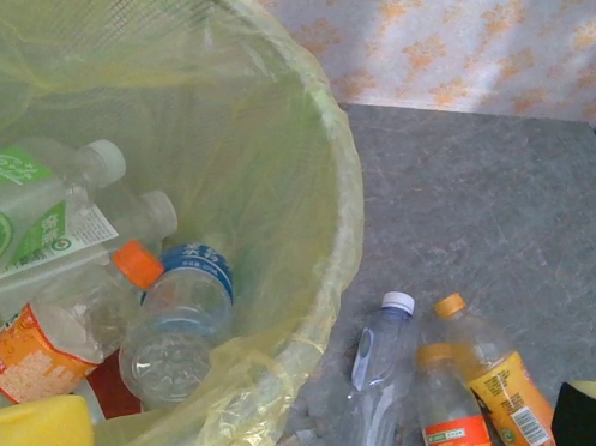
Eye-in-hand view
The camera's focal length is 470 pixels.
**Question:** The surface at (327, 245) and the surface at (323, 18): which of them is farther from the lens?
**Answer:** the surface at (323, 18)

**Question:** How far from the surface at (89, 109) is the surface at (314, 290), in centimetres?
**Answer:** 22.7 centimetres

**Question:** The surface at (314, 290) vs the surface at (224, 29), which is nearer the lens?
**Answer:** the surface at (314, 290)

**Question:** What is the Euclidean distance between the surface at (323, 18) and the surface at (327, 245), in centimetres?
**Answer:** 38.6 centimetres

